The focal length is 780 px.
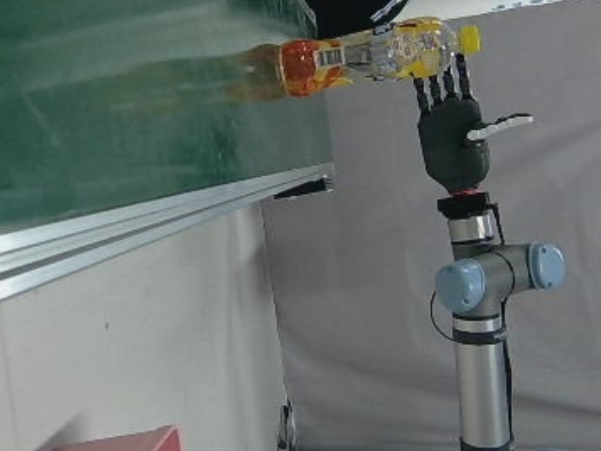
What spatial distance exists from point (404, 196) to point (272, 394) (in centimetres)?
50.2

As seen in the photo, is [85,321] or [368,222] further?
[368,222]

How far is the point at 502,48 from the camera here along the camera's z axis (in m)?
1.633

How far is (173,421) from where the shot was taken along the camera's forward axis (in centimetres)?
97.6

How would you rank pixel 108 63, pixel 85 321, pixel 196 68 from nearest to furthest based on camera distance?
pixel 108 63, pixel 196 68, pixel 85 321

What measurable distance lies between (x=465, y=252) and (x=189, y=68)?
932mm

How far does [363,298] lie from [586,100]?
24.54 inches

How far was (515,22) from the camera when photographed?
1619 millimetres

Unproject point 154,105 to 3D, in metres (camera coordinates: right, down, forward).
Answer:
(-0.070, -0.057, 0.365)

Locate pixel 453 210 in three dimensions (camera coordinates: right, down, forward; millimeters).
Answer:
(252, -26, 1309)

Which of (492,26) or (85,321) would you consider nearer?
(85,321)

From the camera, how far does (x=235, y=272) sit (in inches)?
55.64

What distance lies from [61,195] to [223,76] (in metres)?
0.312

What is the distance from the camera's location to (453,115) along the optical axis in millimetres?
1306

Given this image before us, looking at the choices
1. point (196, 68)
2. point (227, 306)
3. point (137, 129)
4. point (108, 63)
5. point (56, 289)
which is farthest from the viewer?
point (227, 306)

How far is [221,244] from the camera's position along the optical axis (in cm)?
134.6

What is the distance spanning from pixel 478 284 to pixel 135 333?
0.550m

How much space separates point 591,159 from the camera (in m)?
1.645

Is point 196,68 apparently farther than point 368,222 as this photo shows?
No

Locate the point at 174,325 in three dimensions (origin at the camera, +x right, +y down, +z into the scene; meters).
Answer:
(-0.165, 0.130, 1.026)

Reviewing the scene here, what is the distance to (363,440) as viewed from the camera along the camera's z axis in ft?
5.780

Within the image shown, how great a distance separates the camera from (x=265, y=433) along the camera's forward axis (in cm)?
152.1

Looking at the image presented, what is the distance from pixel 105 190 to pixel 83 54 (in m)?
0.051
